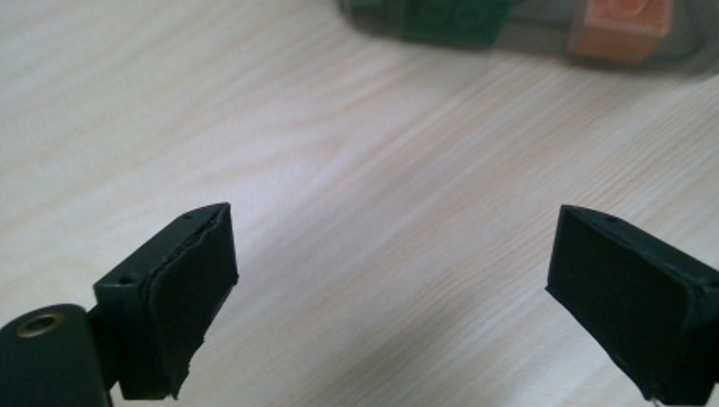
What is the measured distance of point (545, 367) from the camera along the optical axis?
5.18 inches

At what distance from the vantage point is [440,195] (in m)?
0.158

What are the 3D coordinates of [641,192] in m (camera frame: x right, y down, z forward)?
(0.120, -0.005, 0.155)

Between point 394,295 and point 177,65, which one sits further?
point 177,65

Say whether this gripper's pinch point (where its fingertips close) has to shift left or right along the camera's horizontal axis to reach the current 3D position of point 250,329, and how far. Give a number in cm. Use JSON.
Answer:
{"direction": "left", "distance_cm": 5.1}

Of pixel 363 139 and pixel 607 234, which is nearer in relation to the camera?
pixel 607 234

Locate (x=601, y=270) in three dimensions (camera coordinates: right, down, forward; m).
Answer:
(0.052, 0.014, 0.079)

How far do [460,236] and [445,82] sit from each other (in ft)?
0.258

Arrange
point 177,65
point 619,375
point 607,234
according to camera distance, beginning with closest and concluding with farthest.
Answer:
point 607,234
point 619,375
point 177,65

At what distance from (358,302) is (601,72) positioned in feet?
0.531

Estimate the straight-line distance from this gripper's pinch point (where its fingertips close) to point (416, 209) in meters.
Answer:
0.045

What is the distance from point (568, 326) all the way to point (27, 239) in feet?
0.730

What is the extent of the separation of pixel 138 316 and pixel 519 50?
0.198m

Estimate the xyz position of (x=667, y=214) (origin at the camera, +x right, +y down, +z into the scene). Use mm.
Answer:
(128, 4, 151)

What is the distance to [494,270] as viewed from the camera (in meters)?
0.145

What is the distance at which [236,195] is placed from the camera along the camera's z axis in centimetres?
16.0

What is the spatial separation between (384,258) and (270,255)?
4.6 cm

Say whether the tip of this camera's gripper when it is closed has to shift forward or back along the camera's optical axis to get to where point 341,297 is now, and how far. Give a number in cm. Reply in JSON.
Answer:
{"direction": "forward", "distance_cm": 2.9}

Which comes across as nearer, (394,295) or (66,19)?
(394,295)

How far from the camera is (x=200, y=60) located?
190mm

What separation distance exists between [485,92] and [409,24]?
50 mm

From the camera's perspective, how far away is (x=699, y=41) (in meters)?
0.181

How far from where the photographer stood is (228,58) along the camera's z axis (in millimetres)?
190

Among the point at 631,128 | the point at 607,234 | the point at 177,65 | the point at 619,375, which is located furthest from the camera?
the point at 177,65

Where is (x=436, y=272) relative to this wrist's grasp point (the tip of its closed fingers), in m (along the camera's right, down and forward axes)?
(0.021, 0.020, 0.032)

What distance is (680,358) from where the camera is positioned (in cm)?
6.2

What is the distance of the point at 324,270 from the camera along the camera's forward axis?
14.7 centimetres
